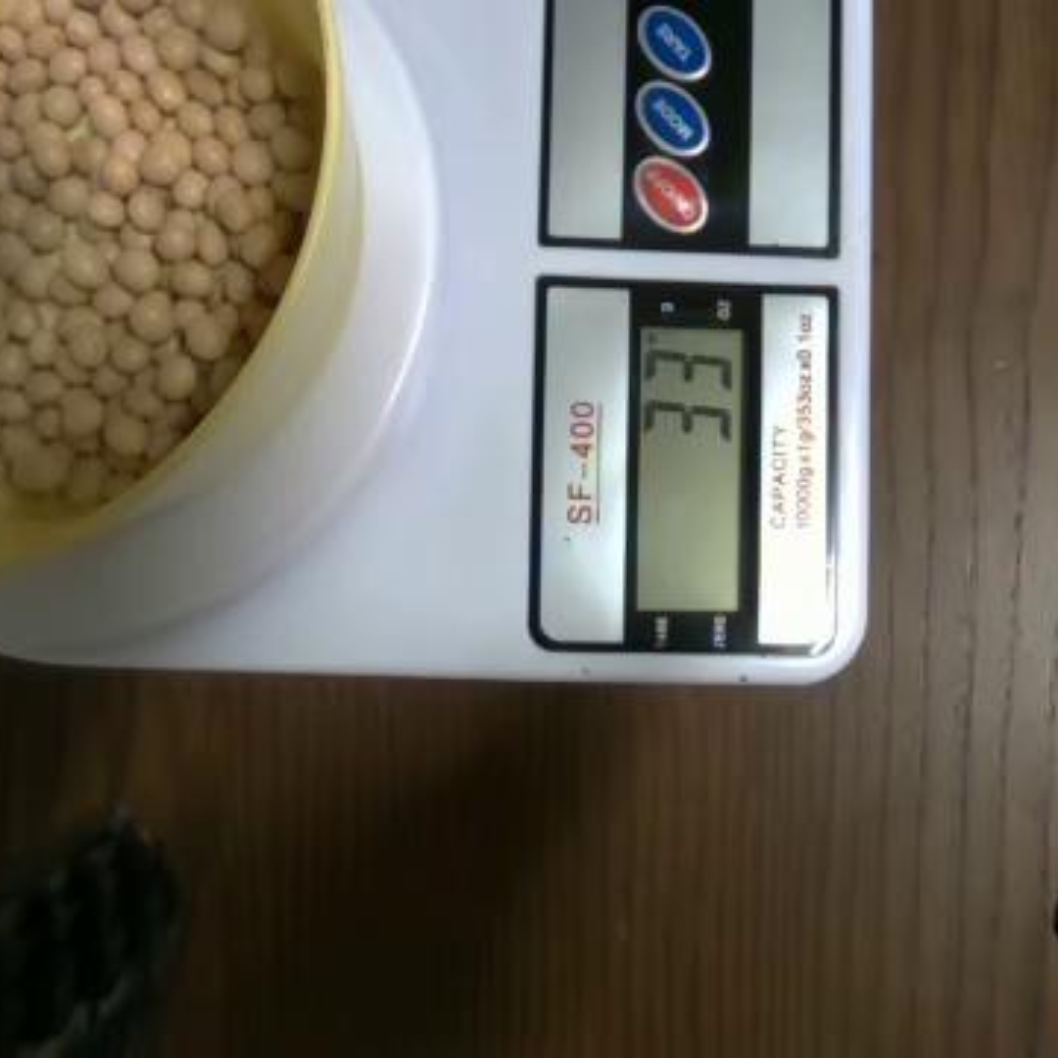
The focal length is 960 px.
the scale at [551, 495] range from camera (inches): 6.9
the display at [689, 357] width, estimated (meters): 0.019
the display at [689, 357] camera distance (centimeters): 17.6
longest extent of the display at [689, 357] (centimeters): 5.1
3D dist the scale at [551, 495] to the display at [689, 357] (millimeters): 36
